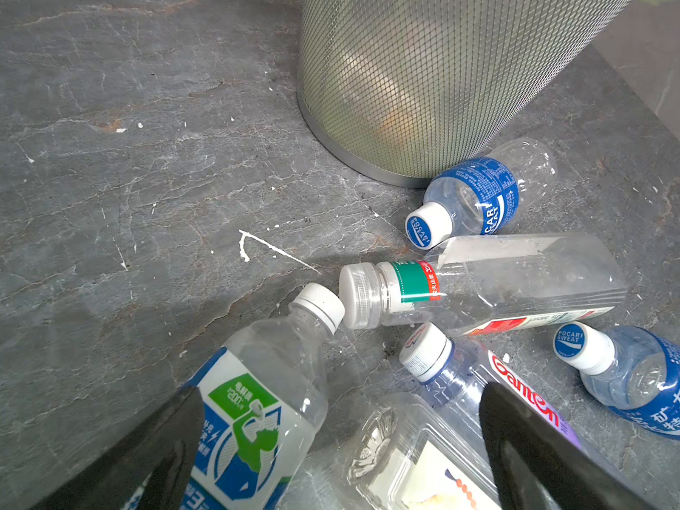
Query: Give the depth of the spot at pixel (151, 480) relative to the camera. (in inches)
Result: Close to 3.3in.
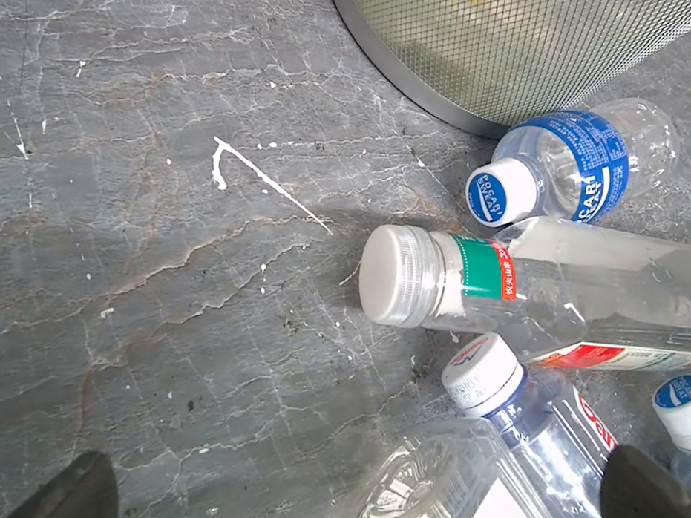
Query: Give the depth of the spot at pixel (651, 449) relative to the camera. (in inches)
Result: Close to 11.5in.
